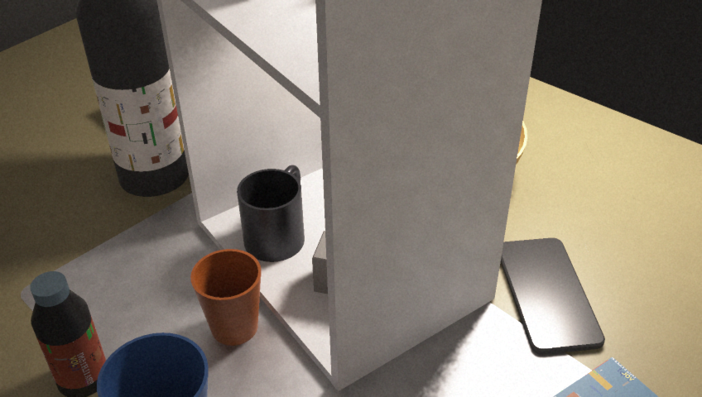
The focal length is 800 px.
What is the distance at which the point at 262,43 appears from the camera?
24.70 inches

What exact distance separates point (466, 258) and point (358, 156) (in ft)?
0.729

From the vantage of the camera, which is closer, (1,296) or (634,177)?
(1,296)

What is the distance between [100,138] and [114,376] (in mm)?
469

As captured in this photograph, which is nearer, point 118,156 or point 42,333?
point 42,333

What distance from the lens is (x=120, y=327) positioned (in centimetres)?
82.7

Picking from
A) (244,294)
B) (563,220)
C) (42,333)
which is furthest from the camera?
(563,220)

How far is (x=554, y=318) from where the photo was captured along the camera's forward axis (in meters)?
0.820

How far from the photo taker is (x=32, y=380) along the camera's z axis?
77.9cm

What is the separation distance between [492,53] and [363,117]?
0.411 feet

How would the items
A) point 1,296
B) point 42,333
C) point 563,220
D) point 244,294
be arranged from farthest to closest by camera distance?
point 563,220 → point 1,296 → point 244,294 → point 42,333

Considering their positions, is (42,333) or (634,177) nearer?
(42,333)

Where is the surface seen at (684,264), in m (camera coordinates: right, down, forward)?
(0.368, 0.073, 0.888)

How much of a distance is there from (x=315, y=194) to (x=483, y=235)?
263 millimetres

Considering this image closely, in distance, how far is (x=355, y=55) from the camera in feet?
1.770

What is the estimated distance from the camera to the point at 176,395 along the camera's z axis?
739 mm

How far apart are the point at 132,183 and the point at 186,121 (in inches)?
6.80

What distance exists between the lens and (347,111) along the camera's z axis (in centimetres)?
56.4

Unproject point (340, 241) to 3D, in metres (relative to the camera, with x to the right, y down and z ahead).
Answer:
(-0.008, 0.034, 0.641)

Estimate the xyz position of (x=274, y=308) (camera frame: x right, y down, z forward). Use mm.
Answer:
(-79, 113, 830)

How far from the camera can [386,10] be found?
21.02 inches

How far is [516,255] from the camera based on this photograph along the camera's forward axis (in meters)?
0.888

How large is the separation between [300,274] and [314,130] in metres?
0.188
